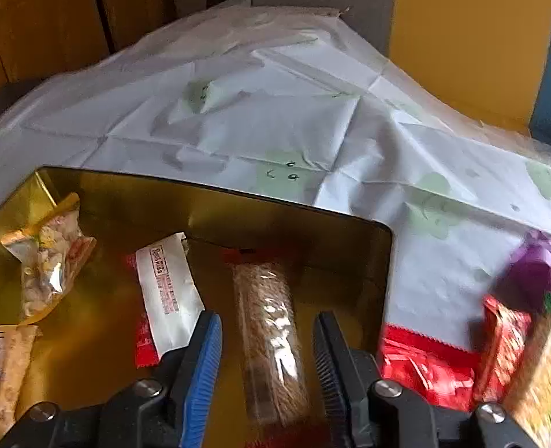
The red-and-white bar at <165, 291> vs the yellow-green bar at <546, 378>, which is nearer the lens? Weighing the red-and-white bar at <165, 291> against the yellow-green bar at <546, 378> for camera distance, the nearer is the yellow-green bar.
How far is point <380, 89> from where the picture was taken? Point <380, 89> appears at a camera distance of 426 millimetres.
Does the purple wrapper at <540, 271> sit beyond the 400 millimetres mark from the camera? No.
